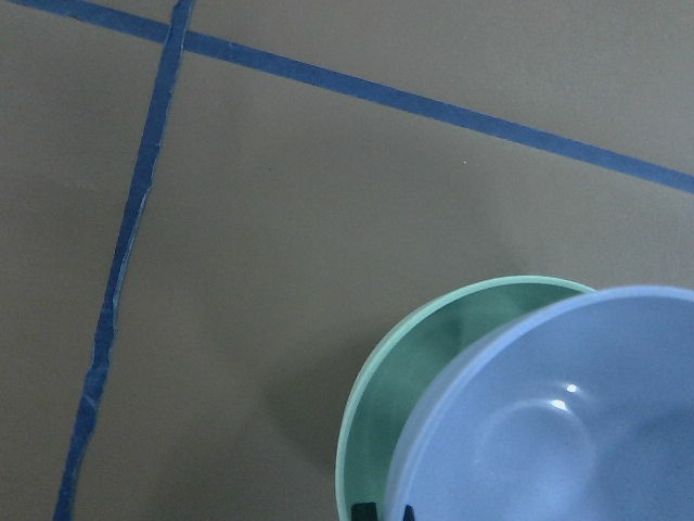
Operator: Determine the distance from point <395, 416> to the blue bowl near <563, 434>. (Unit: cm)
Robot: 7.1 centimeters
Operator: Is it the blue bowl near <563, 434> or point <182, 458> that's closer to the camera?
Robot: the blue bowl near <563, 434>
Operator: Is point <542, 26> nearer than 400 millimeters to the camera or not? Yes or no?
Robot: yes
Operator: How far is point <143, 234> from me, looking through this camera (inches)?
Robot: 9.6 inches
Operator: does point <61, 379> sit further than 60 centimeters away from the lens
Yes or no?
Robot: no
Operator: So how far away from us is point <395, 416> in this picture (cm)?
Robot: 23.0 centimeters
